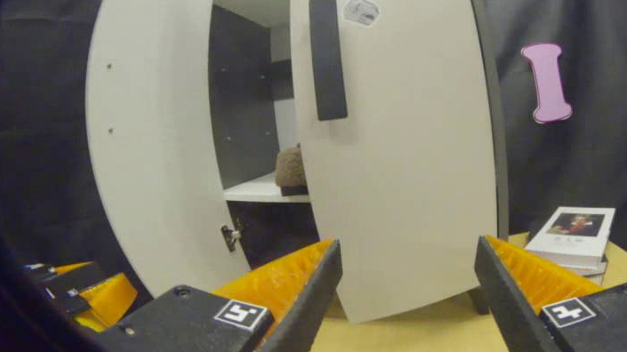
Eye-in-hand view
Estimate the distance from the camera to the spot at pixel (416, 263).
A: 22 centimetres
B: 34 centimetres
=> B
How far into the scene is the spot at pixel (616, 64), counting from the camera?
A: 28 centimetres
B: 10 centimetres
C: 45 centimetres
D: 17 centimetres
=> C
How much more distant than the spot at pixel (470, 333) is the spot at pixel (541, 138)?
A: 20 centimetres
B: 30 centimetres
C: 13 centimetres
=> B
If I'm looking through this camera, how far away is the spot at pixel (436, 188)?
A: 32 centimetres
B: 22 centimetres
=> A
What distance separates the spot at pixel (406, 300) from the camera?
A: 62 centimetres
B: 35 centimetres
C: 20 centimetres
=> B
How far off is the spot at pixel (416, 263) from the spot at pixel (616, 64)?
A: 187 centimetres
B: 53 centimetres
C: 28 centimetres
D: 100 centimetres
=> D
